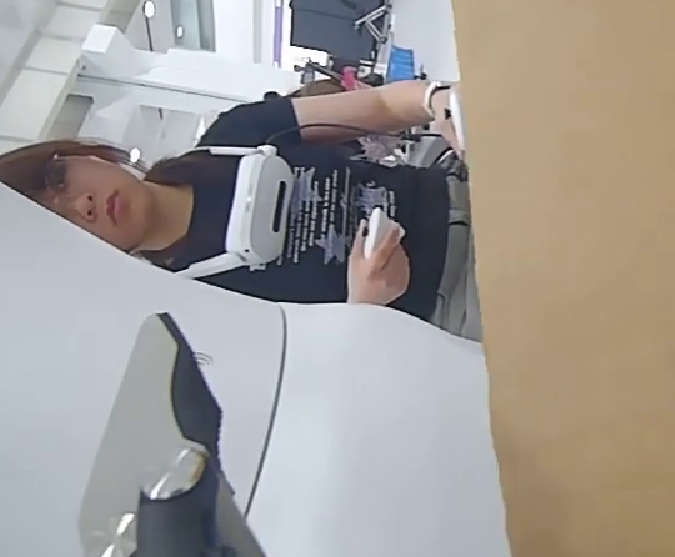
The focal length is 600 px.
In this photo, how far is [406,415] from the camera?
327mm

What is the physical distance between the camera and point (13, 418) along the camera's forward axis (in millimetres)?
291

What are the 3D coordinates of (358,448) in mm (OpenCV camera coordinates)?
(9, 88, 311)

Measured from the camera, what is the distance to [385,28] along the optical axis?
5.081 metres

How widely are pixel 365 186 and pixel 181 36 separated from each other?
6139 millimetres

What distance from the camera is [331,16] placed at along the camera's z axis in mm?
5209

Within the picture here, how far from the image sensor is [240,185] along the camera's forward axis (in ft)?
2.792

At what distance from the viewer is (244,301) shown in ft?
1.212

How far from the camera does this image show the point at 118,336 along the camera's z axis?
321mm

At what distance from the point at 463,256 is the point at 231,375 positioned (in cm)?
64.1

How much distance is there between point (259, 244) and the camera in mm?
853

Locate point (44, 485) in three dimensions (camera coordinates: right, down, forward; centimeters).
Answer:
(-12.4, 8.9, 28.9)

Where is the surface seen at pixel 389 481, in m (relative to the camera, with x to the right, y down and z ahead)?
(0.024, 0.105, 0.306)

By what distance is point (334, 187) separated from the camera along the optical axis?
2.998 feet
